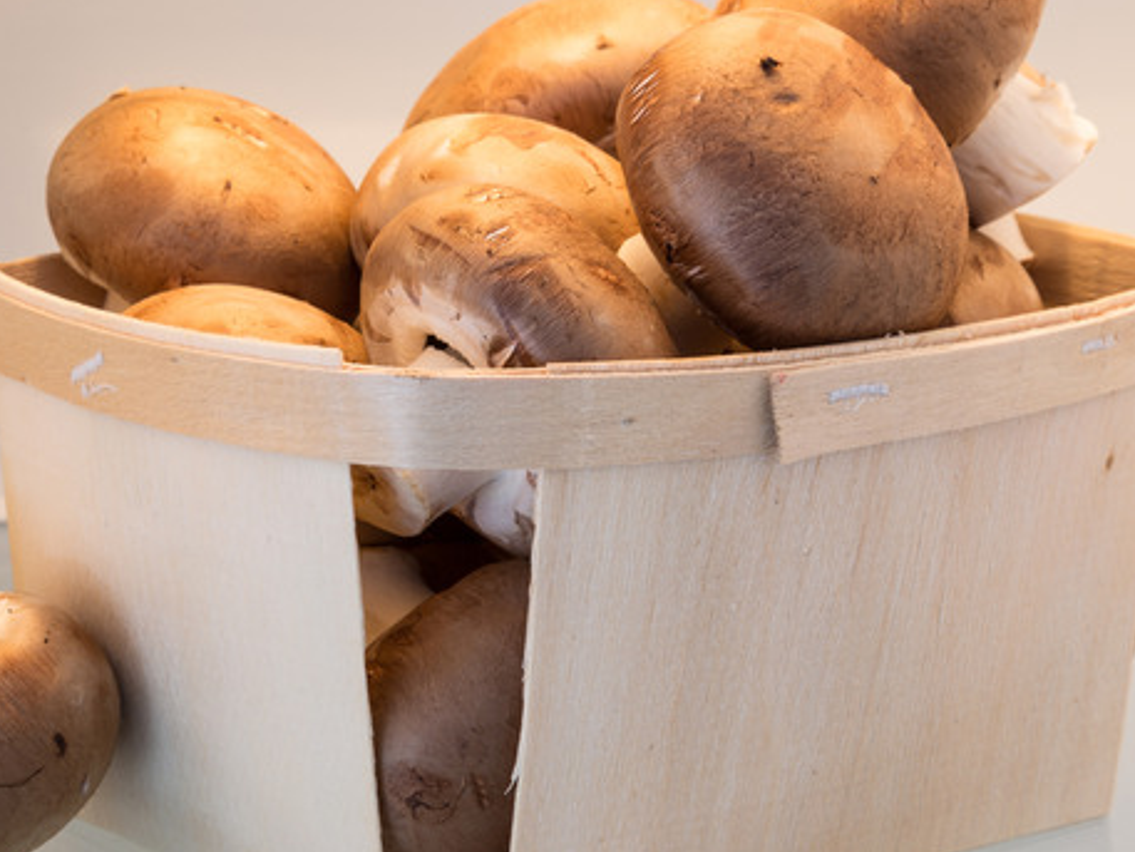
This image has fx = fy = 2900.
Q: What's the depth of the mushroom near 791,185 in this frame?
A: 0.403 metres
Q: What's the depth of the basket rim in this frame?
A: 0.382 metres
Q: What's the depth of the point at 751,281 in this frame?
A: 0.406 metres
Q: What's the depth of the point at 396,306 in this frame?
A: 0.415 metres
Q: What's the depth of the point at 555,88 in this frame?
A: 0.486 metres
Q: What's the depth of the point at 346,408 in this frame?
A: 0.383 metres
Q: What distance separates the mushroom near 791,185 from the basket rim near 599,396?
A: 0.046 metres
